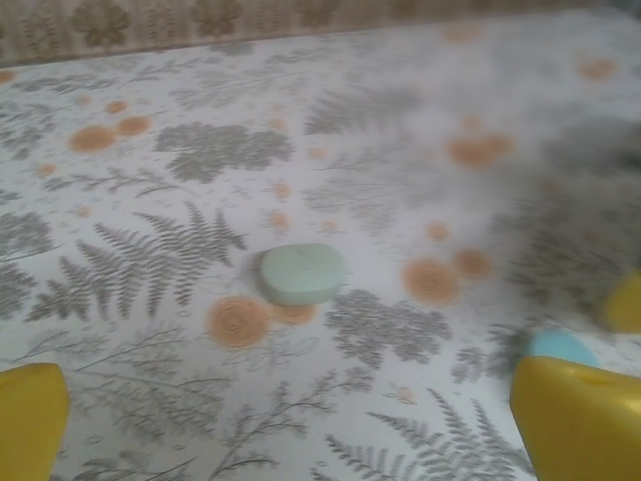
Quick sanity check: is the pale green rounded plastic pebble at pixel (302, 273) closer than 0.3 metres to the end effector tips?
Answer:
Yes
